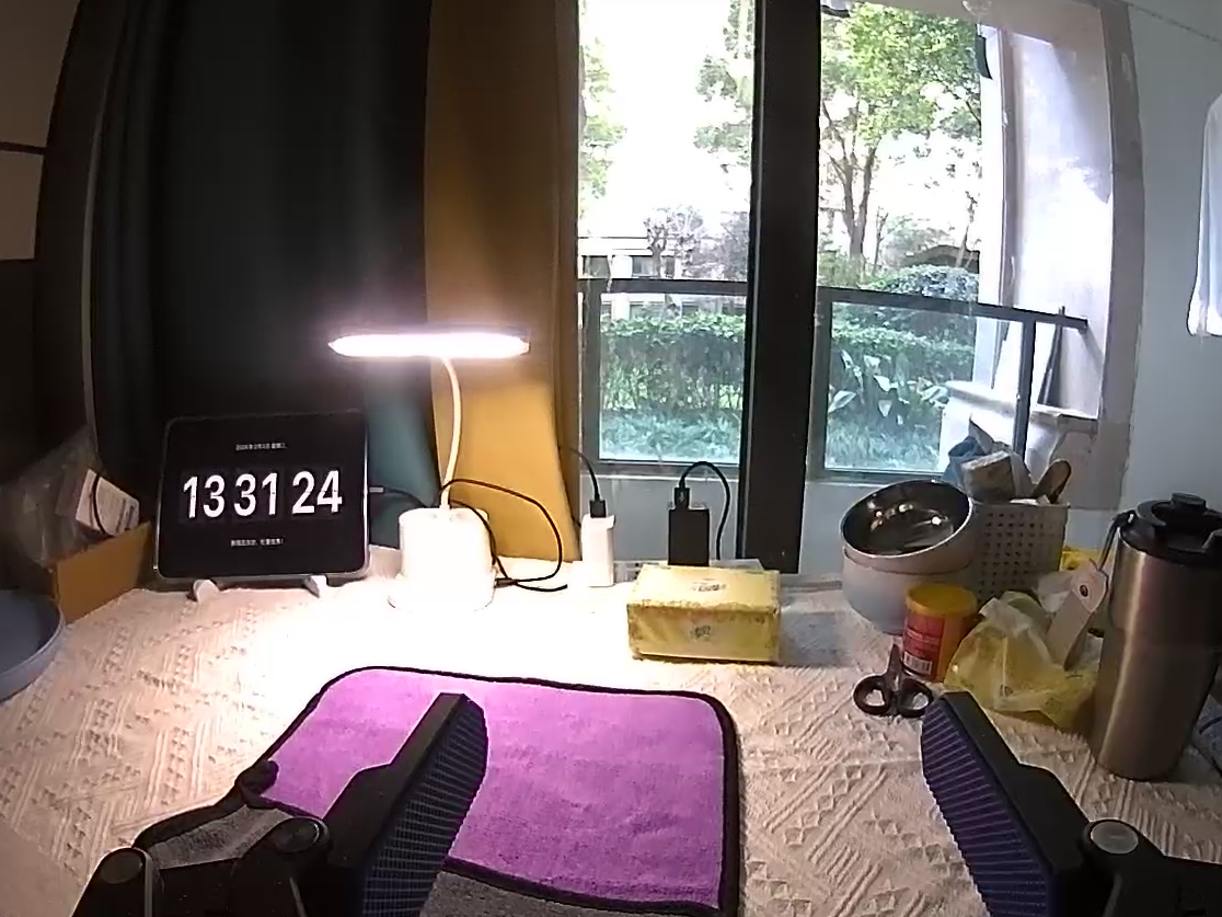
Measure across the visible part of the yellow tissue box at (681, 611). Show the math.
True size ≈ 11.7 cm
Edge pixels: (627, 609), (778, 616)
Size in the image = sqrt((778 - 627)^2 + (616 - 609)^2) = 151 px
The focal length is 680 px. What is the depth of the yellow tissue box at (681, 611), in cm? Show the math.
Distance from the camera = focal length * true size / size in the image = 680 * 11.7 / 151 = 52.7 cm
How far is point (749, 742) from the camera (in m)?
0.42
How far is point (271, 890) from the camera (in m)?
0.06
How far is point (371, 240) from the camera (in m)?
0.56
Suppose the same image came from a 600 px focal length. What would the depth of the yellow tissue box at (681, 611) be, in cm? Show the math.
Distance from the camera = focal length * true size / size in the image = 600 * 11.7 / 151 = 46.5 cm
